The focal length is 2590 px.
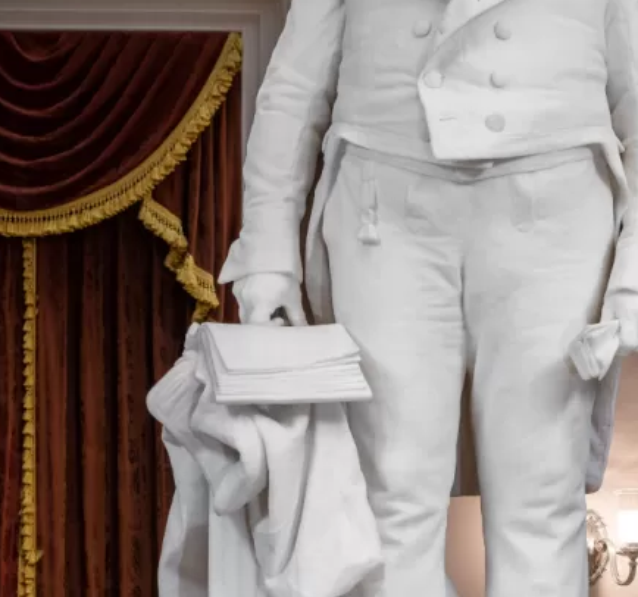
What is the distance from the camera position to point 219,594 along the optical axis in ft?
15.2

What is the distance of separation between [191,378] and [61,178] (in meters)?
3.25

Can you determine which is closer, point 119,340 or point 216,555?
point 216,555

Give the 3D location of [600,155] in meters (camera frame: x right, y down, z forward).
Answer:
(0.52, -0.26, 4.76)

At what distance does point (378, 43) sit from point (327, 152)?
0.23 meters

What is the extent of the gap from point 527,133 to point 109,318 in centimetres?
342

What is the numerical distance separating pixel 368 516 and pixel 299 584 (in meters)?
0.18

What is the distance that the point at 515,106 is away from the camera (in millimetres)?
4678

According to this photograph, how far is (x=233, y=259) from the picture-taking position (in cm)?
484

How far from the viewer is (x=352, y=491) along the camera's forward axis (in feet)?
15.0

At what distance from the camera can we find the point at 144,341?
7.90 m

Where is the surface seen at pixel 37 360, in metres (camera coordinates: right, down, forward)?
(-0.85, 0.19, 7.87)

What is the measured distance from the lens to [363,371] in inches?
185

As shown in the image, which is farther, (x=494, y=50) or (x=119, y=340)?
(x=119, y=340)

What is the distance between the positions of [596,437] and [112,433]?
3317 mm

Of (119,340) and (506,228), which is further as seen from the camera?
(119,340)

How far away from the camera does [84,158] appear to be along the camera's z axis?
781cm

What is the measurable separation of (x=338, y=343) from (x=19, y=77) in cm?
347

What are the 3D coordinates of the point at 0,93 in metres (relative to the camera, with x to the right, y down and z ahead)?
(-0.96, -0.62, 7.84)

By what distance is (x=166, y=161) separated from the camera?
7.79 metres

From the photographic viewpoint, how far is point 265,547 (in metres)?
4.59
